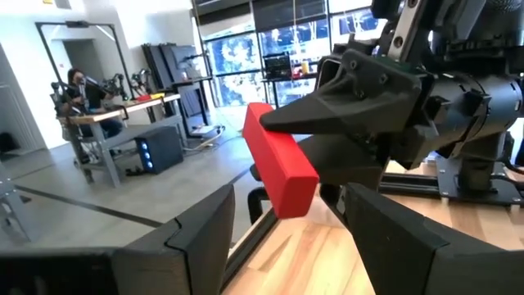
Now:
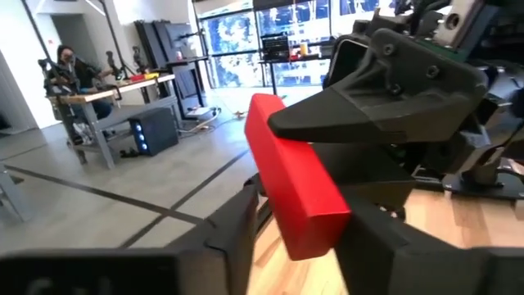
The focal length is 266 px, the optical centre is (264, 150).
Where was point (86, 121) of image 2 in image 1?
[93, 141]
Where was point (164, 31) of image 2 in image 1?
[170, 53]
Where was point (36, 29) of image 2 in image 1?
[49, 54]
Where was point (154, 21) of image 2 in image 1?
[160, 44]
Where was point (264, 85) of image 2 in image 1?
[267, 103]
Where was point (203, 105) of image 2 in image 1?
[207, 123]
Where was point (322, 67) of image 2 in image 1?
hidden
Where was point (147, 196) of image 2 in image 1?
[152, 213]
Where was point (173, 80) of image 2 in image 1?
[178, 100]
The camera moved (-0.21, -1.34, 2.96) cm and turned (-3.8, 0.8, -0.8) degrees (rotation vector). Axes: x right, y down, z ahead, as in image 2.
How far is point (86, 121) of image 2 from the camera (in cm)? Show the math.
In image 1: (93, 141)
Lens distortion: small
Without the rotation = (93, 141) rotated by (3.8, -0.8, 0.8) degrees = (87, 121)
Disparity in x = 87 - 86 = 1 px, too small to triangulate
Depth by eye ≈ 301.3 cm
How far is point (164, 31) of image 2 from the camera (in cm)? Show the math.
In image 1: (170, 53)
Lens distortion: small
Without the rotation = (170, 53) rotated by (3.8, -0.8, 0.8) degrees = (165, 31)
Disparity in x = 165 - 164 = 1 px, too small to triangulate
Depth by eye ≈ 425.0 cm
